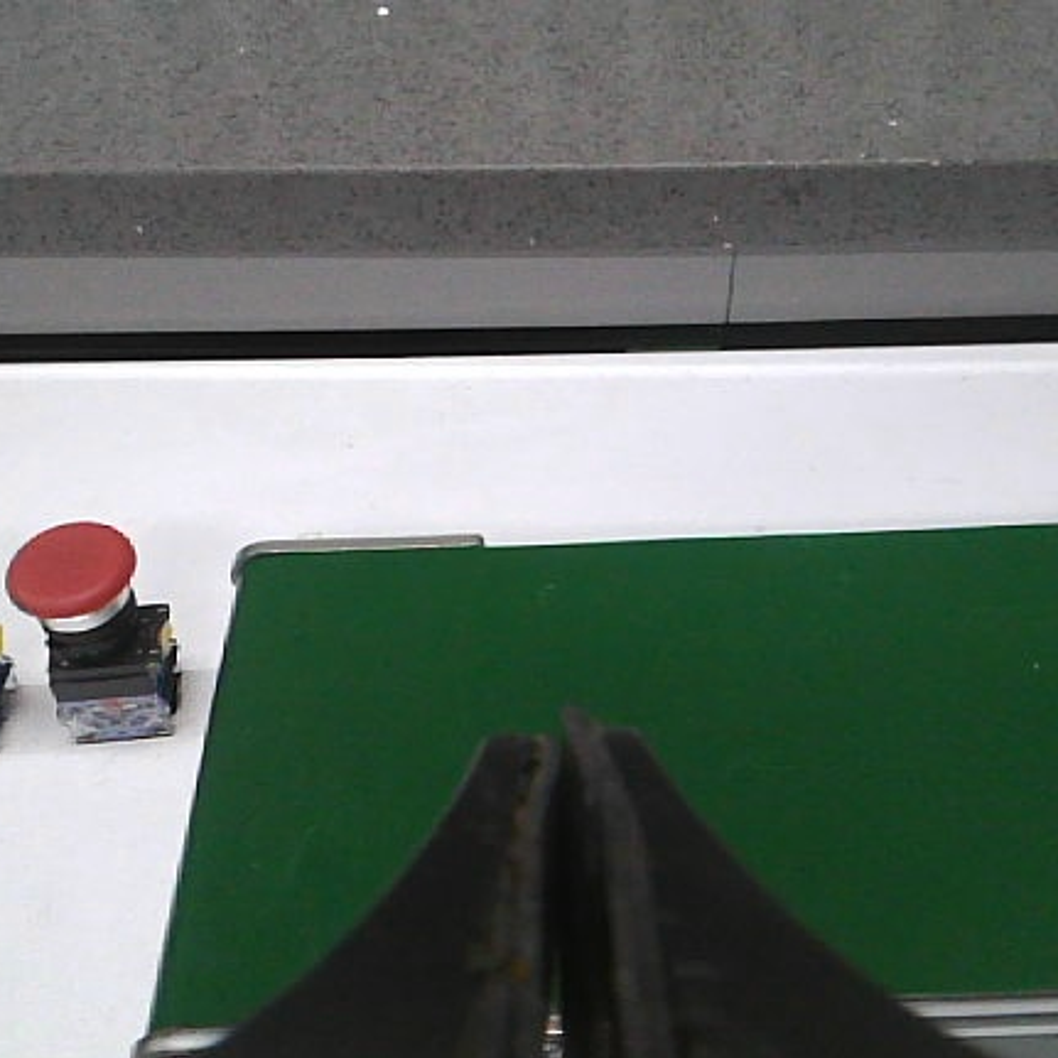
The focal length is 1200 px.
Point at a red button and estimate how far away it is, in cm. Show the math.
Location: (72, 570)
Opposite edges: (8, 570), (133, 570)
Span in pixels = 133 - 8 = 125 px
Real span ≈ 3.8 cm
Distance from the camera = focal length × real span / span in pixels = 1200 × 3.8 / 125 = 36.5 cm
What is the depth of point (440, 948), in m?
0.07
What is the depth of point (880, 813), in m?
0.32
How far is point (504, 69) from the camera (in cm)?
55.5
